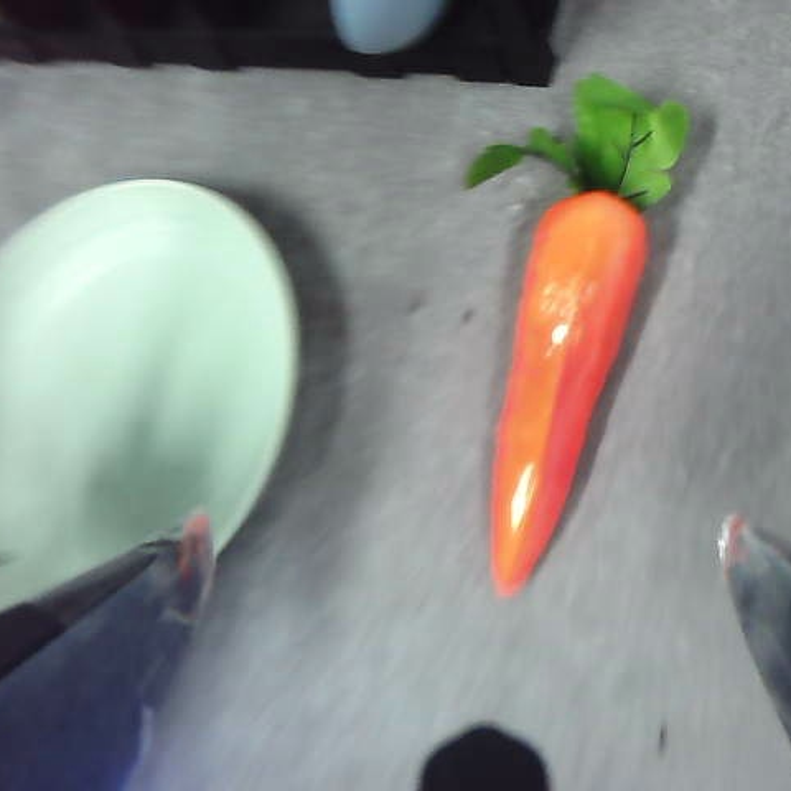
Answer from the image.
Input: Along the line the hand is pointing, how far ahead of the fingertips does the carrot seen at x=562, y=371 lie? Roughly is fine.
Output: About 12 centimetres.
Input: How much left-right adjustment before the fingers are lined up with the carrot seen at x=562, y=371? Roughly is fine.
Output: 3 centimetres right or so.
